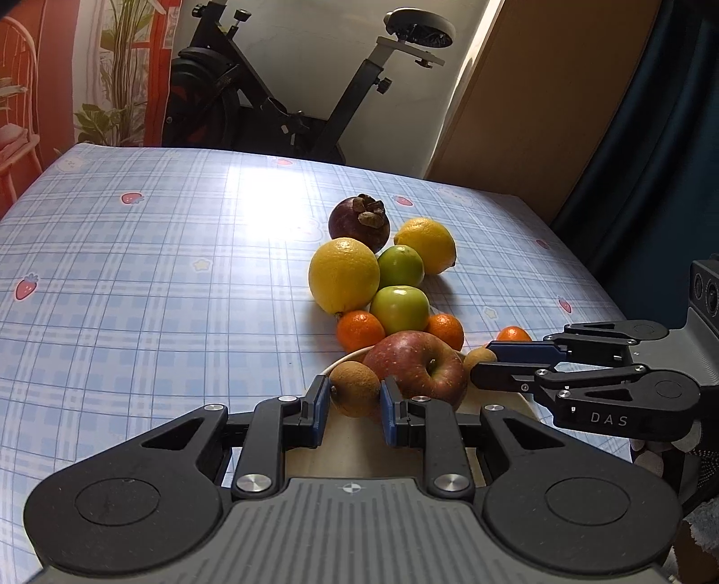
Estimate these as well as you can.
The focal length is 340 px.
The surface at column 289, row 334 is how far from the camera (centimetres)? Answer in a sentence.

The surface at column 289, row 334 is at a depth of 24.8 cm.

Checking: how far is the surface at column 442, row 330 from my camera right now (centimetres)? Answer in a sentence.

The surface at column 442, row 330 appears at a camera distance of 25.2 cm.

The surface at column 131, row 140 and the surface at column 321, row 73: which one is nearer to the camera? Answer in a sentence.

Between the surface at column 321, row 73 and the surface at column 131, row 140, the nearer to the camera turns out to be the surface at column 131, row 140.

